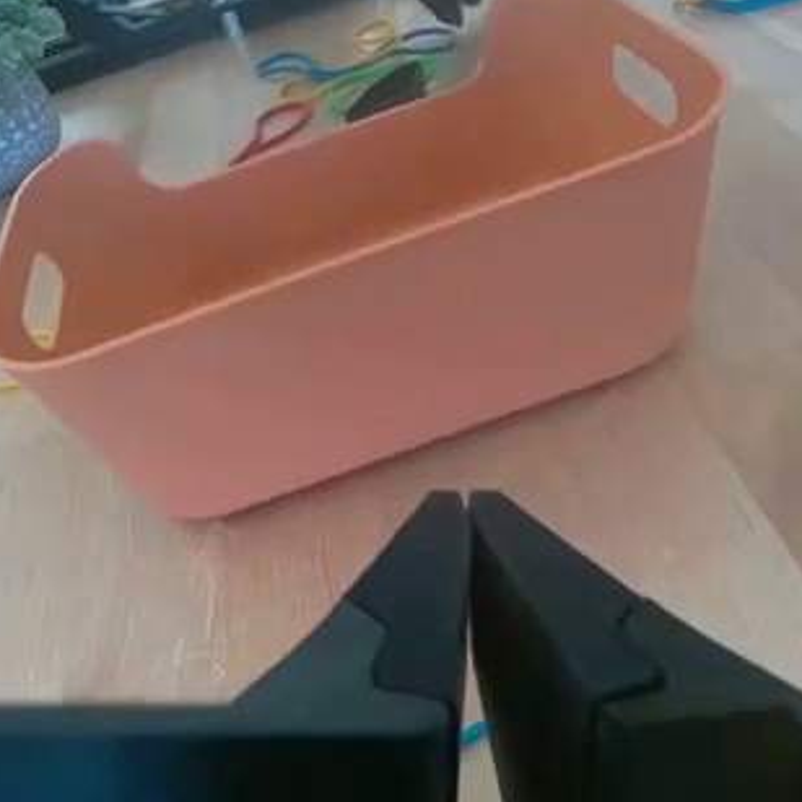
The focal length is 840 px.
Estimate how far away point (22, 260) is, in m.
0.262
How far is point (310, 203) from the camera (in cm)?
33.8
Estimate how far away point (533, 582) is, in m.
0.078
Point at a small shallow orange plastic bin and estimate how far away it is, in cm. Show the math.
Location: (426, 271)
Edge pixels: (18, 379), (715, 125)
Apparent span = √((715 − 18)² + (379 − 125)²) = 742 px
True span ≈ 18.0 cm
Depth = focal length × true span ÷ apparent span = 840 × 18.0 ÷ 742 = 20.4 cm
